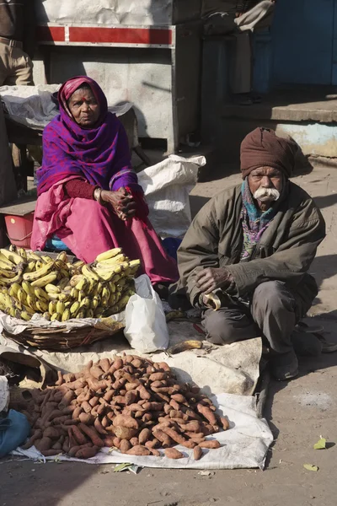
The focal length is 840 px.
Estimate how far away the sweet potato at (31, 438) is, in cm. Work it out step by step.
Endpoints: (40, 430), (24, 449)
Real span ≈ 11.8 cm
Apparent span = √((40 − 24)² + (449 − 430)²) = 25 px
Distance from the camera = focal length × real span / apparent span = 840 × 11.8 / 25 = 396.5 cm
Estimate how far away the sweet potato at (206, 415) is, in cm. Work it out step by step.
Endpoints: (197, 404), (216, 423)
Real span ≈ 13.3 cm
Apparent span = √((216 − 197)² + (423 − 404)²) = 27 px
Distance from the camera = focal length × real span / apparent span = 840 × 13.3 / 27 = 413.8 cm
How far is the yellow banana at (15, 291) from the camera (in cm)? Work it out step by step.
Endpoints: (17, 283), (12, 296)
Real span ≈ 7.7 cm
Apparent span = √((17 − 12)² + (296 − 283)²) = 14 px
Distance from the camera = focal length × real span / apparent span = 840 × 7.7 / 14 = 462.0 cm
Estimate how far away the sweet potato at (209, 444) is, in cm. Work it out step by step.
Endpoints: (198, 445), (221, 445)
Real span ≈ 10.5 cm
Apparent span = 221 − 198 = 23 px
Distance from the camera = focal length × real span / apparent span = 840 × 10.5 / 23 = 383.5 cm
